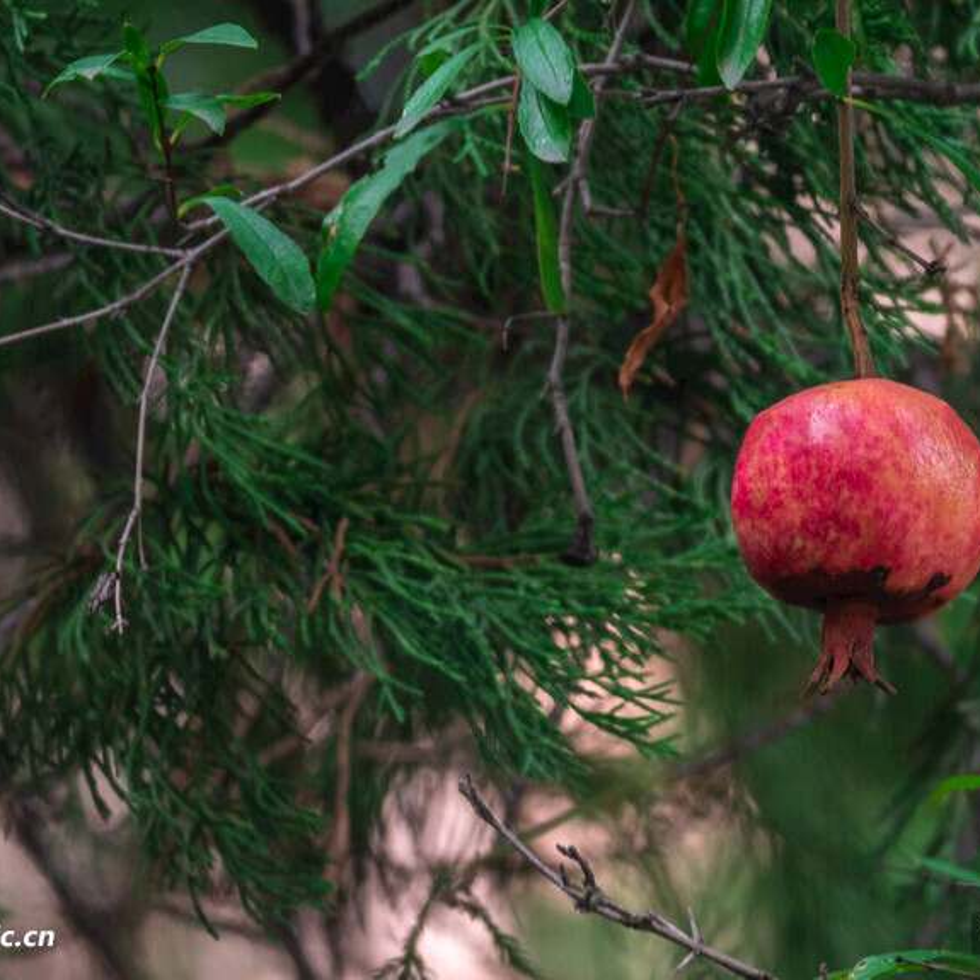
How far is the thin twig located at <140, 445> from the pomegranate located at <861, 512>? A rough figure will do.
~26 centimetres
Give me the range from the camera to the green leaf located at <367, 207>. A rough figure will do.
~48 centimetres
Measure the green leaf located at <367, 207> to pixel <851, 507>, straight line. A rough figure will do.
~18 centimetres
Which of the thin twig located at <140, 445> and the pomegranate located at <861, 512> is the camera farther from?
the thin twig
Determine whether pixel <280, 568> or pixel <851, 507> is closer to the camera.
pixel <851, 507>
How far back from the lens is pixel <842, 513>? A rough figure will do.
~41 centimetres
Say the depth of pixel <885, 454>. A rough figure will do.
~41 centimetres
